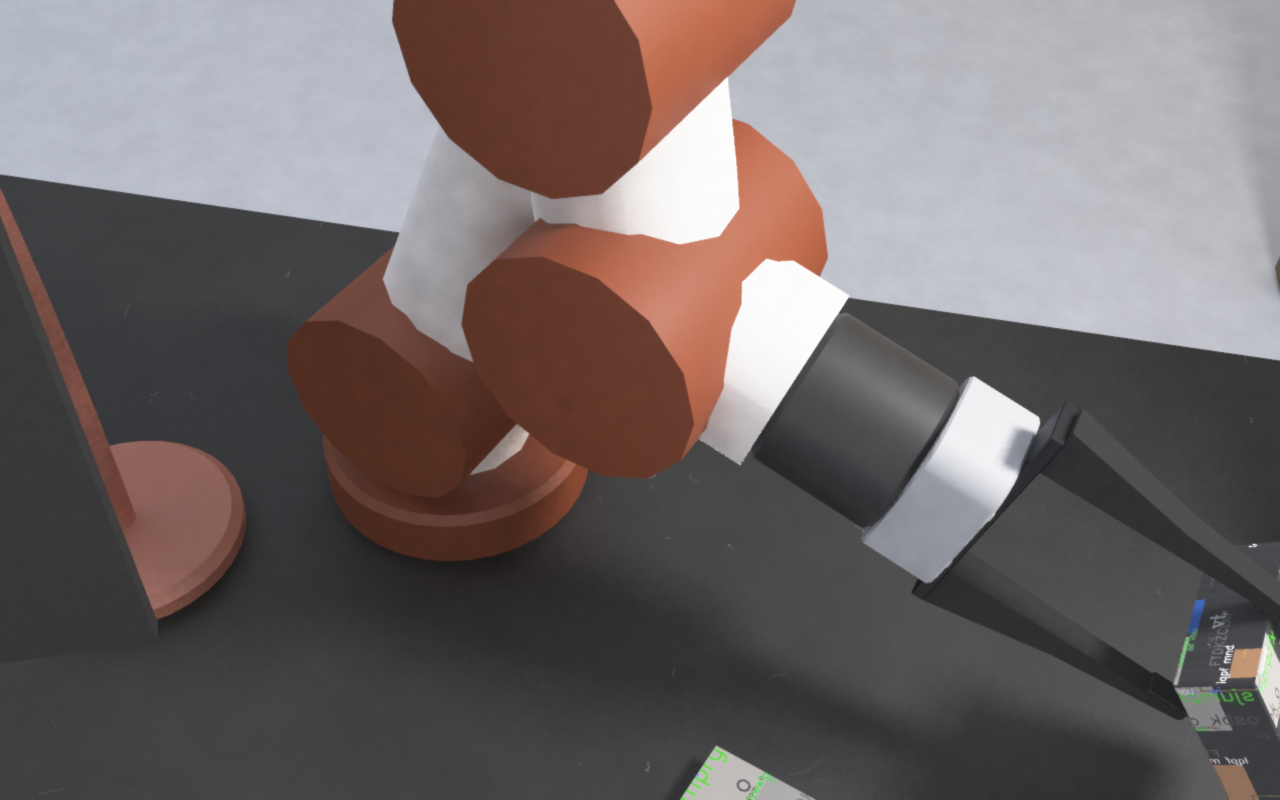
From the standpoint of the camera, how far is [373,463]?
2.270 ft

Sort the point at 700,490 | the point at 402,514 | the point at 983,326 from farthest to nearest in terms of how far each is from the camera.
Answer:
the point at 983,326
the point at 700,490
the point at 402,514

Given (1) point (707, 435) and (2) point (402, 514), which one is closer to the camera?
(1) point (707, 435)

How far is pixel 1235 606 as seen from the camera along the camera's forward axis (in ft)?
1.75

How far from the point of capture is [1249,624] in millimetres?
522

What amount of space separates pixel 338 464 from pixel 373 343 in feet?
0.36

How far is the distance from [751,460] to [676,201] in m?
0.28

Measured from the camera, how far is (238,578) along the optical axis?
70.3 centimetres

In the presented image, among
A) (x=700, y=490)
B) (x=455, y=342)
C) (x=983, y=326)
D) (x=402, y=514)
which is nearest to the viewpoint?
(x=455, y=342)

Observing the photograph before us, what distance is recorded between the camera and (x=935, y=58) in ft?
7.43

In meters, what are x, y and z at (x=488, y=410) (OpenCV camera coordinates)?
(-0.071, 0.005, 0.650)

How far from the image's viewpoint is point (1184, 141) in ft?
6.91

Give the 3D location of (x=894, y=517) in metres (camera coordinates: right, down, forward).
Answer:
(0.100, 0.046, 0.544)

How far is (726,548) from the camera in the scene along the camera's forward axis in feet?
2.37

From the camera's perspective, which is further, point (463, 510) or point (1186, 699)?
point (463, 510)

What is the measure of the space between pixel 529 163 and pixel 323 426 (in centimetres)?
24.9

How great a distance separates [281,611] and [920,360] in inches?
13.46

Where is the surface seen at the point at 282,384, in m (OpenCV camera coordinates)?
(-0.206, -0.009, 0.803)

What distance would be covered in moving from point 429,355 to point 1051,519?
343 millimetres

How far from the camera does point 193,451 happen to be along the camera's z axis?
2.429ft

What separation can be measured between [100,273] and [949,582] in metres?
0.57

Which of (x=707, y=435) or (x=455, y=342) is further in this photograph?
(x=455, y=342)

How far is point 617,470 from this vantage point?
0.56 metres
